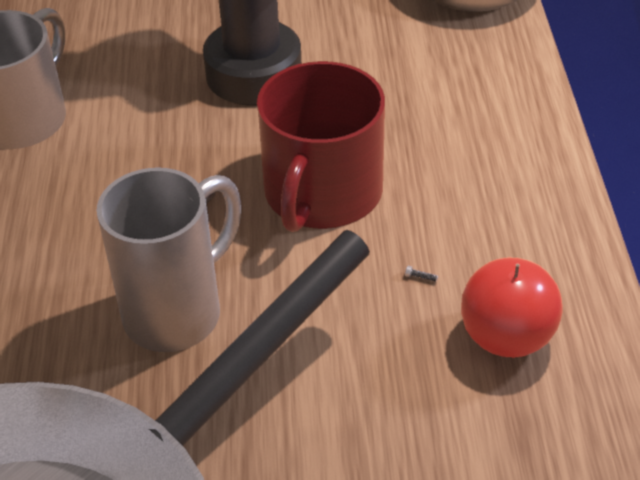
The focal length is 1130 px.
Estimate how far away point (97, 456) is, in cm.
66.0
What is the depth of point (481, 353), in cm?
72.2
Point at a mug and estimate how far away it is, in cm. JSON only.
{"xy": [328, 165], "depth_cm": 75.9}
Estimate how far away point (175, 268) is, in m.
0.676
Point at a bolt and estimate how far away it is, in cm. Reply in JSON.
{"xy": [420, 274], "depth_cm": 76.3}
